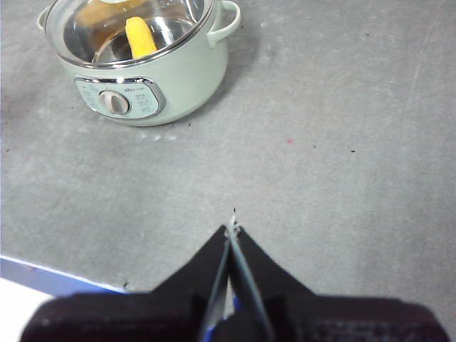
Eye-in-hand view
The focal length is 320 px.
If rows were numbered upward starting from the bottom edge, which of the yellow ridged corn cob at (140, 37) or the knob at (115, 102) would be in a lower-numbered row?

the knob

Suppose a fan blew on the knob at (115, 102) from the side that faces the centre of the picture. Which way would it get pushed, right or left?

left

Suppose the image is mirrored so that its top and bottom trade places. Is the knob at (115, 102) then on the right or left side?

left

